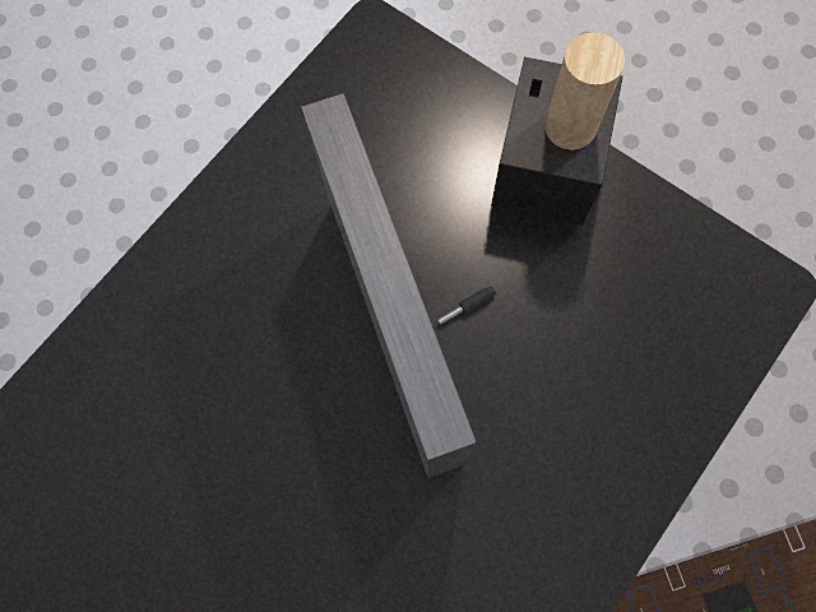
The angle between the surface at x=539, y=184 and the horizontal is 90°.
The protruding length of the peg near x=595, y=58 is 6.8 centimetres.
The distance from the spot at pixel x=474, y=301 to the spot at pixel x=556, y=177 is 9.2 centimetres.
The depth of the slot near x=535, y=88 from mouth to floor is 1.1 centimetres.
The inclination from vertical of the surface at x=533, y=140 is 90°.
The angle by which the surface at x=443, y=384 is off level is 0°.
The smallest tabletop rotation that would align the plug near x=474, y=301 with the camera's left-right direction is 31°.
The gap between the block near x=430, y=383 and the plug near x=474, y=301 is 1.6 centimetres.
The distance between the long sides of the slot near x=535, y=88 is 0.6 centimetres.
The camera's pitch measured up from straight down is 17°.
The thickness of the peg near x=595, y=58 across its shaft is 3.1 centimetres.
